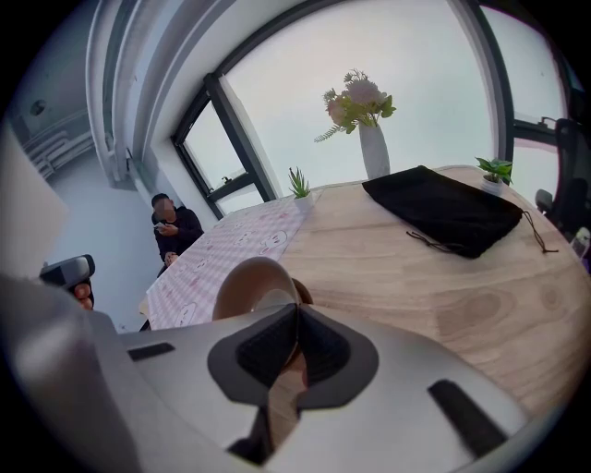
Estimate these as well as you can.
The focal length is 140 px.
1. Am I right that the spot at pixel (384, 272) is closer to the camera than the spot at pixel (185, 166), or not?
yes
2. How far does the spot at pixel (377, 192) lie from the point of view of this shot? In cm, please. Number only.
33.6
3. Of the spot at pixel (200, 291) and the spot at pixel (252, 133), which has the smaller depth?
spot at pixel (200, 291)
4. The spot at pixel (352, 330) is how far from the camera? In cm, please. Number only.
6.6
